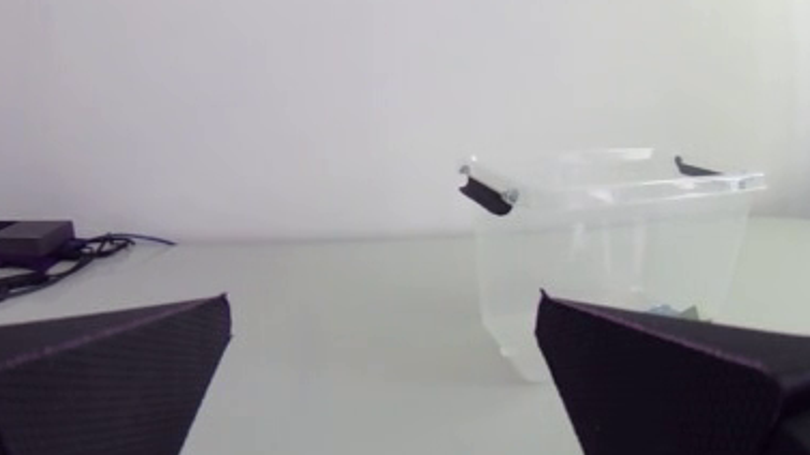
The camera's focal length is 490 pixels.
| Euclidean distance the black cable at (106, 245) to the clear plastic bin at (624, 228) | 0.795 meters |
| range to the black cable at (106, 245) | 0.759 meters |
